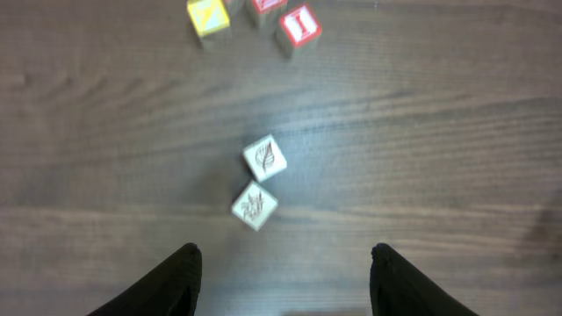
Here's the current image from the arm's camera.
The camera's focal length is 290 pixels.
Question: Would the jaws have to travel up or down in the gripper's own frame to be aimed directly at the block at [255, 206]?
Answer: down

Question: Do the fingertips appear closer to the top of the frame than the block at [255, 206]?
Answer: no

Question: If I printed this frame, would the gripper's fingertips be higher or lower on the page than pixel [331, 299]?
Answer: higher

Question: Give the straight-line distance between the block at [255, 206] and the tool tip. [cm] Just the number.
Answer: 15.3

